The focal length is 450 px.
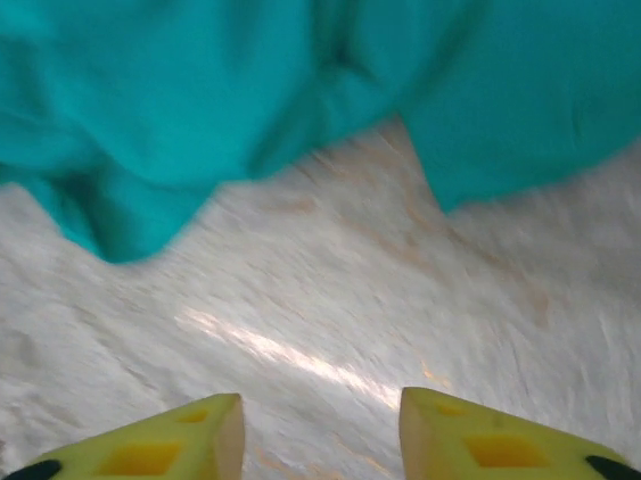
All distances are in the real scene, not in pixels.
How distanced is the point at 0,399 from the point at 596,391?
0.298m

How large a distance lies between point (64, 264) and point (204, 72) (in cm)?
13.8

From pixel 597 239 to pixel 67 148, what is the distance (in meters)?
0.209

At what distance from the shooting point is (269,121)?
148mm

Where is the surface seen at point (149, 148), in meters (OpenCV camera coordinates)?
(-0.064, -0.034, 0.166)

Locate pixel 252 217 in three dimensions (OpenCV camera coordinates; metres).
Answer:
(-0.030, -0.010, 0.193)

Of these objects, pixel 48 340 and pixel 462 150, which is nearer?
pixel 462 150

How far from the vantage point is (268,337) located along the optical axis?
0.641 ft

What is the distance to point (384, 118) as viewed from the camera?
0.566ft

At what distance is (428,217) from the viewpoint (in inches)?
6.74

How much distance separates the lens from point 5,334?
0.243 metres

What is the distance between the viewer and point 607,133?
149mm

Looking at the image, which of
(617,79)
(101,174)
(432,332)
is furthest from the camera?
(101,174)

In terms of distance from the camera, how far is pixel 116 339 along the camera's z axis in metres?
0.220

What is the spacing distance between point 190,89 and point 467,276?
4.79 inches

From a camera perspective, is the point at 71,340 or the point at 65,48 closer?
the point at 65,48

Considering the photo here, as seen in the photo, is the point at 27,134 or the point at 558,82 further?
the point at 27,134

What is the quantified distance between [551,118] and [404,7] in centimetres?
6.2

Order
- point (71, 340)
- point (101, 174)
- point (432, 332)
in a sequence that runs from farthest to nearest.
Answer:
point (71, 340) > point (101, 174) > point (432, 332)

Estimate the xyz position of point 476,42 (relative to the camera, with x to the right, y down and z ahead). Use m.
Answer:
(0.052, -0.065, 0.147)

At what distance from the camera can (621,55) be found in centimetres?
14.4

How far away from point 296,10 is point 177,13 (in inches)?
1.55

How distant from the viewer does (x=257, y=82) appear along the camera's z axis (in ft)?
0.479
